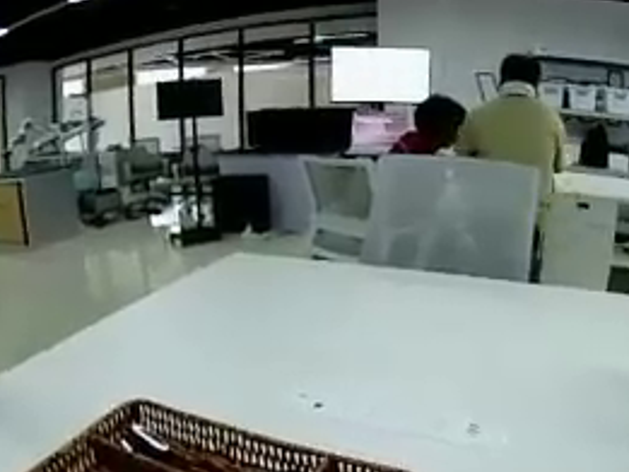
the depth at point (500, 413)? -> 58.4 cm.
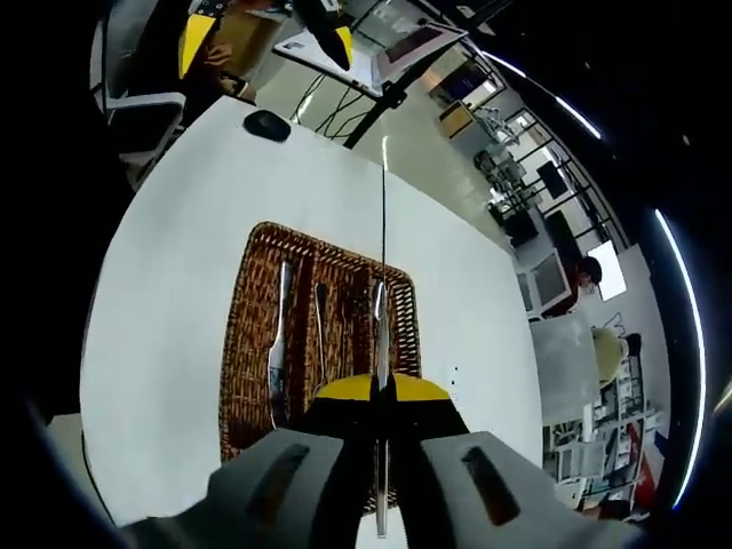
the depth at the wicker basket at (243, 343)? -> 23.1 cm.
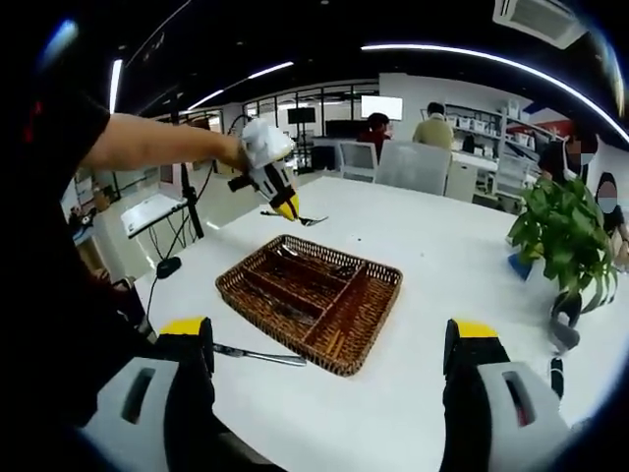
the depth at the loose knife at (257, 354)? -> 31.4 cm.
